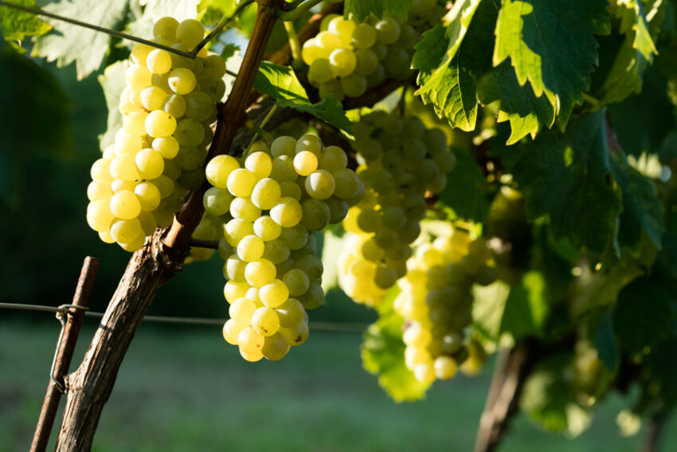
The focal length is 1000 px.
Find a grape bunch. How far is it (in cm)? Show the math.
Position in the image: (157, 136)
Endpoints: (120, 245), (197, 21)
Size in pixels = √((197 - 120)² + (245 - 21)²) = 237 px
True size ≈ 13.9 cm
Distance = focal length · true size / size in pixels = 1000 · 13.9 / 237 = 58.6 cm
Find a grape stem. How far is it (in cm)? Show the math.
Position in the image: (260, 128)
Endpoints: (244, 158), (276, 104)
Size in pixels = √((276 - 244)² + (158 - 104)²) = 63 px
True size ≈ 3.6 cm
Distance = focal length · true size / size in pixels = 1000 · 3.6 / 63 = 57.1 cm
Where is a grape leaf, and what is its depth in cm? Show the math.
Position in the image: (570, 182)
Endpoints: (553, 131), (594, 250)
Size in pixels = √((594 - 553)² + (250 - 131)²) = 126 px
True size ≈ 9.1 cm
Distance = focal length · true size / size in pixels = 1000 · 9.1 / 126 = 72.2 cm
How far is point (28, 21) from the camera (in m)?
0.68
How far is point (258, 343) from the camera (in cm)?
54.6
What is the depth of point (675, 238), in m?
0.93
